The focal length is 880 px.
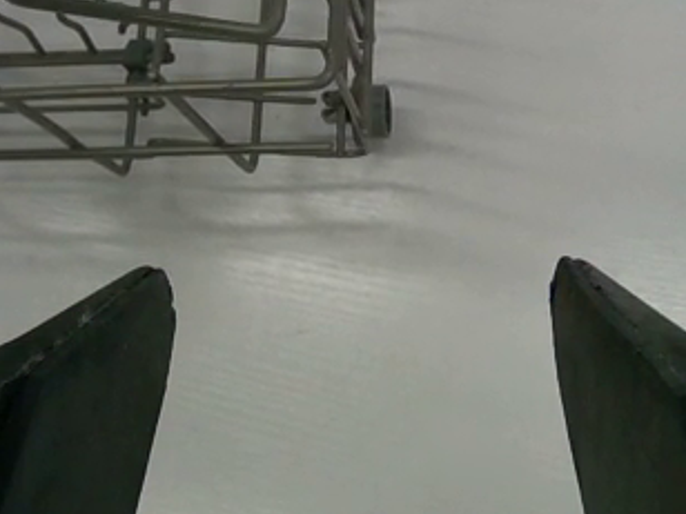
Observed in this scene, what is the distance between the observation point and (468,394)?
1.384 ft

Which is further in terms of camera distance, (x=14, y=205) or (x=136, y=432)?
(x=14, y=205)

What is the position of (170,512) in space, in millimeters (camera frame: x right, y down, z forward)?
(-81, 120, 435)

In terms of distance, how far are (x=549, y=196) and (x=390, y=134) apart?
8.6cm

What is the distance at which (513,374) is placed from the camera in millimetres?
420

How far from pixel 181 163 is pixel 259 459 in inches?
6.08

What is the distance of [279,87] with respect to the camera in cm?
28.5

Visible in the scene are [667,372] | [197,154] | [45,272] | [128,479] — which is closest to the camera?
[667,372]

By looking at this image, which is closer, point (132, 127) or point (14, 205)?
point (132, 127)

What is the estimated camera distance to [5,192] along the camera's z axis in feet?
1.55

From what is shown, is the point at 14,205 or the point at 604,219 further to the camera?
the point at 14,205

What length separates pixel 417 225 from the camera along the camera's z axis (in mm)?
438

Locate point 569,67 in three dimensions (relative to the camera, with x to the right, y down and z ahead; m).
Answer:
(0.115, -0.096, 0.436)

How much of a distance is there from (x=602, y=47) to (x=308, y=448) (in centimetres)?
24.6

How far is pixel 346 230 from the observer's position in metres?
0.44

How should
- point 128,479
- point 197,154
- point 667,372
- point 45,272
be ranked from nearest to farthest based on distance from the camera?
point 667,372 < point 128,479 < point 197,154 < point 45,272

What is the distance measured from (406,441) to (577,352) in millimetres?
301

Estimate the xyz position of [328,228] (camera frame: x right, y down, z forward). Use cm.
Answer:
(-0.7, -1.5, 44.5)

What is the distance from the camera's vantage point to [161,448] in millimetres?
440

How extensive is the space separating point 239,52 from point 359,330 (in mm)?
150

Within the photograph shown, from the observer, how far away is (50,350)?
0.349 feet

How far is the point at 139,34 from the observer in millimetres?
433

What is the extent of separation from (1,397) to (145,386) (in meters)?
0.04
